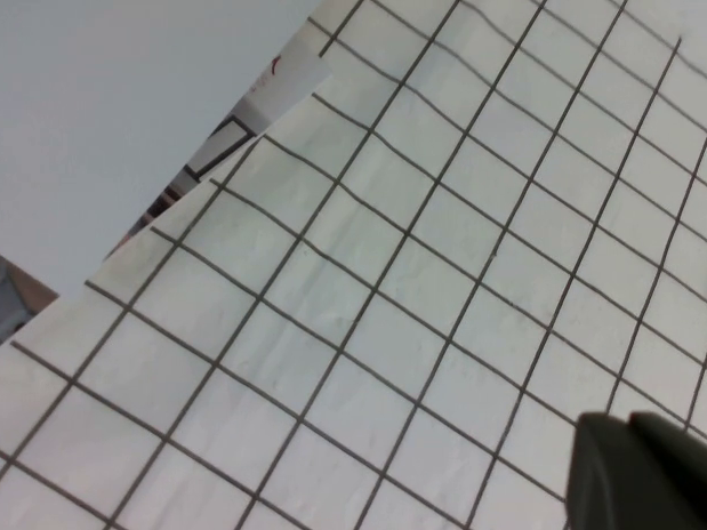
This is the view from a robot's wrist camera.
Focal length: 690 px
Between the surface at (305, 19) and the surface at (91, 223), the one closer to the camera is the surface at (91, 223).
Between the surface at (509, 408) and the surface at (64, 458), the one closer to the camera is the surface at (64, 458).
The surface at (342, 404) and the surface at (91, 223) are 15.0 cm apart.
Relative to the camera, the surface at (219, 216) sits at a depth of 36.4 cm.
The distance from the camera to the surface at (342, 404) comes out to 35.5 cm.
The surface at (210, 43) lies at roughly 35.7 cm from the camera.
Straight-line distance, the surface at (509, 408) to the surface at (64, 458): 22.9 cm.
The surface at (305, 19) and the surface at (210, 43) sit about 6.1 cm from each other.
